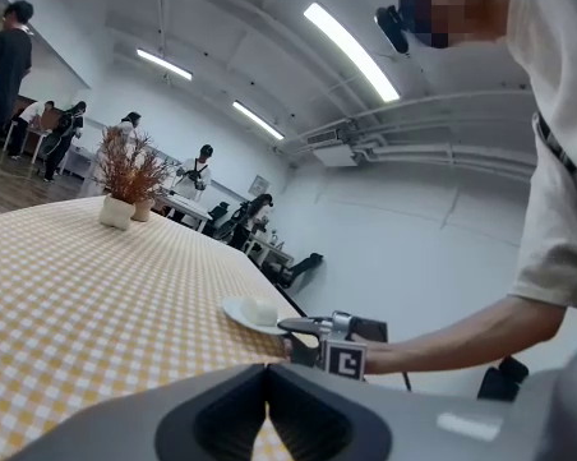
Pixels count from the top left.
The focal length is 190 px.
Guess how far the plate at (235,312) is from the lens. Give it in centimeters. Roughly is fine. Answer in JSON.
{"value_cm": 34}
Which is nearer in depth, the spot at (359,211) or the spot at (133,305)? Answer in JSON.
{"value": "spot at (133,305)"}
the depth at the spot at (427,267)? Give it in centimeters. Roughly is fine. Answer in JSON.
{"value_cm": 205}
Tell me the distance from the viewpoint to the spot at (229,139). Give it in centimeters. Roughly is fine. Answer in JSON.
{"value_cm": 479}
How far does the camera sit from the spot at (215,332)? Give it in centimeters. Roughly is fine. Answer in JSON.
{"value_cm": 26}
